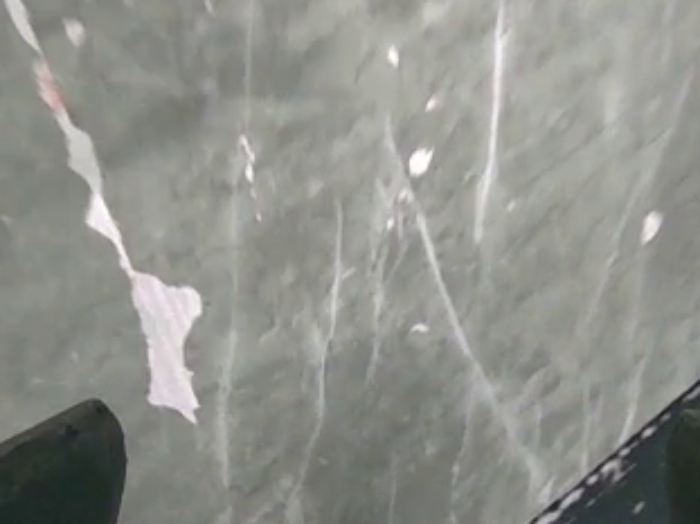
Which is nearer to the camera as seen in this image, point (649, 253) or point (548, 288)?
point (548, 288)

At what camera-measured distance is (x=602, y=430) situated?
1.078 feet

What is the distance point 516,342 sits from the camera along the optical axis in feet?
0.969

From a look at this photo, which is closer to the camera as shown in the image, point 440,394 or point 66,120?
point 66,120

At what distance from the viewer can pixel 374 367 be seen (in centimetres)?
26.4

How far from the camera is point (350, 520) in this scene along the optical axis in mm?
269

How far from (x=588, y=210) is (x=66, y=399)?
6.69 inches

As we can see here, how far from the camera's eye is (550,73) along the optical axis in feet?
0.926

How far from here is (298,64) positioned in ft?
0.762

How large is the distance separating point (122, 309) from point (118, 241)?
0.050 ft

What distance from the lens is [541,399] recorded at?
0.307 metres

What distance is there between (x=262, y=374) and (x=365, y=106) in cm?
7.1

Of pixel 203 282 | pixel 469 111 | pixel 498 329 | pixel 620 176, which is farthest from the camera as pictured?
pixel 620 176

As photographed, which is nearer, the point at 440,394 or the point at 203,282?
the point at 203,282

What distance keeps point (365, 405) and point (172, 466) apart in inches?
2.24

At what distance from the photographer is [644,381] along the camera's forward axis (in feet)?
1.113

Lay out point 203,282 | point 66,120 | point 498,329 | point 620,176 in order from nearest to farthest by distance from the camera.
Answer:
point 66,120
point 203,282
point 498,329
point 620,176

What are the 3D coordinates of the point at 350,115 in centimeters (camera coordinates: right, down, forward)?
(0.1, -3.6, 24.4)

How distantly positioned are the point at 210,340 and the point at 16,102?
0.226 ft

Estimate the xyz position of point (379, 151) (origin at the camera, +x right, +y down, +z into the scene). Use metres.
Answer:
(0.008, -0.028, 0.251)

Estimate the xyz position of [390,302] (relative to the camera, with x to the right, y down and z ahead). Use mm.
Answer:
(11, 11, 262)

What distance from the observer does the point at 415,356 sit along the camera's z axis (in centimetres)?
27.1
